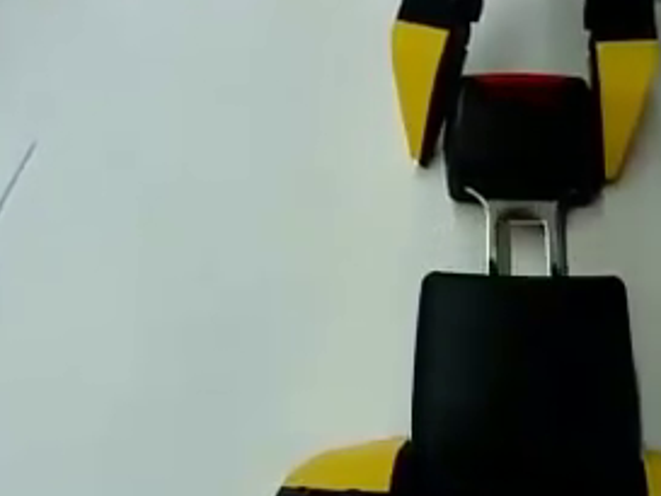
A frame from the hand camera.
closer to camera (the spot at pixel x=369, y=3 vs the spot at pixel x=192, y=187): spot at pixel x=192, y=187
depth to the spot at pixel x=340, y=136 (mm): 202
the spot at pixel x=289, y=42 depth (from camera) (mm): 253
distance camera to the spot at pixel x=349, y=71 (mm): 226
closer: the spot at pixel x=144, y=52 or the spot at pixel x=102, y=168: spot at pixel x=102, y=168
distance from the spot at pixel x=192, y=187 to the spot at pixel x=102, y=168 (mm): 63
